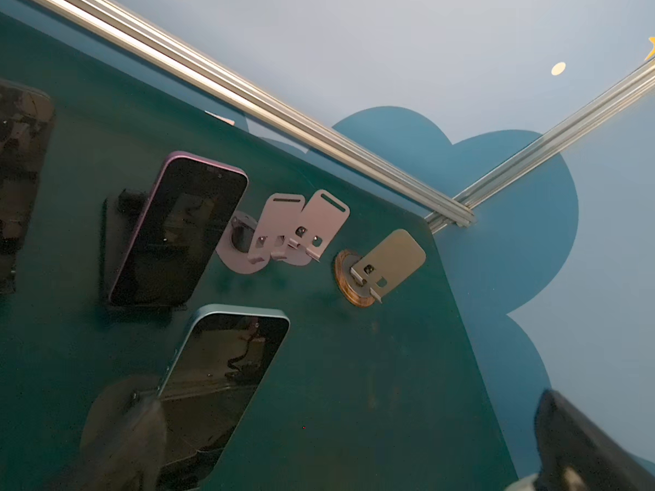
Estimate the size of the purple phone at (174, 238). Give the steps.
Actual size ≈ 14.2 cm
Endpoints: (142, 305), (212, 161)
Size in pixels = √((212 − 142)² + (305 − 161)²) = 160 px
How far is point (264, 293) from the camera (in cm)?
45.6
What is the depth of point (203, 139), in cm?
51.7
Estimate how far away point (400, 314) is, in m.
0.628
